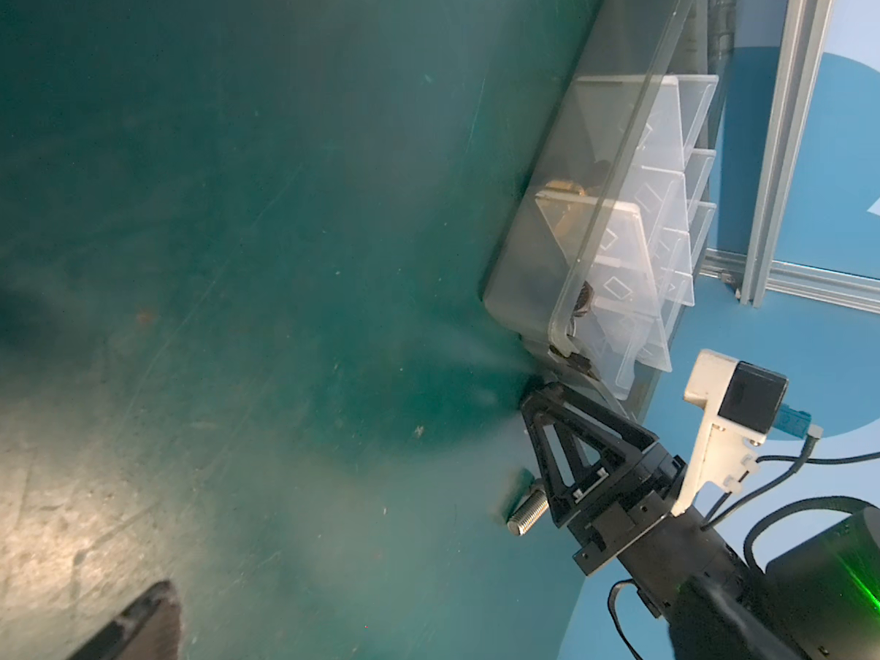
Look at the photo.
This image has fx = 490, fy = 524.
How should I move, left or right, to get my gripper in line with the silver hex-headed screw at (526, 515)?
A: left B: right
B
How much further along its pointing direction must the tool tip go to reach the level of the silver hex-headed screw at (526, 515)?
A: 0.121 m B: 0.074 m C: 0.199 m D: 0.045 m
C
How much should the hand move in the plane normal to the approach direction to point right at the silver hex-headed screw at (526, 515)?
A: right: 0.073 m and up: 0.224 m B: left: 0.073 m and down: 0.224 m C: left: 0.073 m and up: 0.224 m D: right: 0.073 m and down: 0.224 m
D
